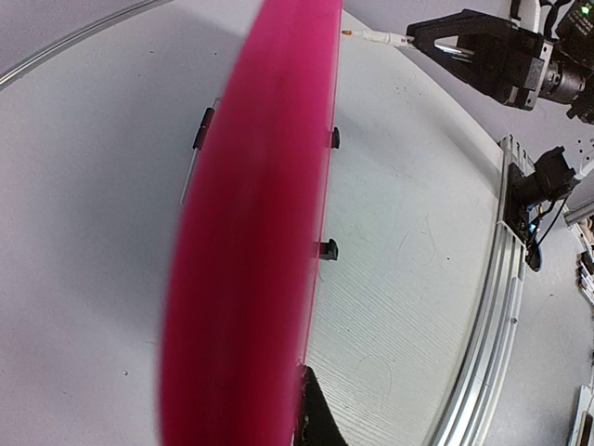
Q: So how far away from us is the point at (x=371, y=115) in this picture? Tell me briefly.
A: 18.8 inches, roughly.
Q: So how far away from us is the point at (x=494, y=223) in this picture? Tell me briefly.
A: 19.5 inches, roughly.
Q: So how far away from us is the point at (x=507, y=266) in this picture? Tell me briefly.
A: 17.7 inches, roughly.
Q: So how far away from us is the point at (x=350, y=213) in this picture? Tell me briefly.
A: 15.0 inches, roughly.
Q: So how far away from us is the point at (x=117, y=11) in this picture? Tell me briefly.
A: 15.4 inches, roughly.
